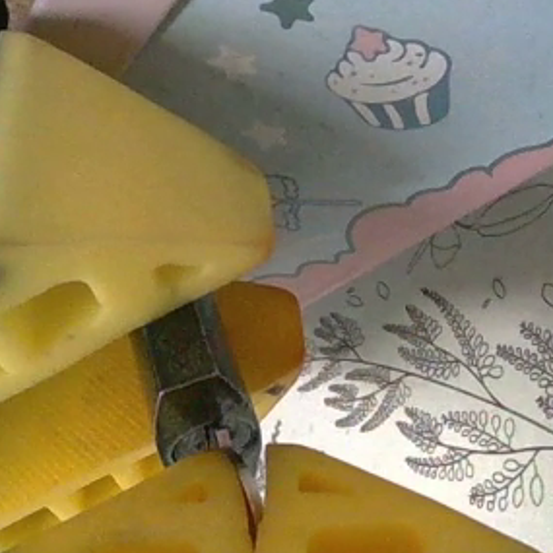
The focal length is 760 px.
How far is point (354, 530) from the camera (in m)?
0.07
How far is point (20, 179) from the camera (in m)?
0.08
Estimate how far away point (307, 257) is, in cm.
14.0
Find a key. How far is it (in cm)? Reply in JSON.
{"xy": [247, 478], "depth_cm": 8.2}
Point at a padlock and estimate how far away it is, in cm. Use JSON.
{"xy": [198, 385], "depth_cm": 9.0}
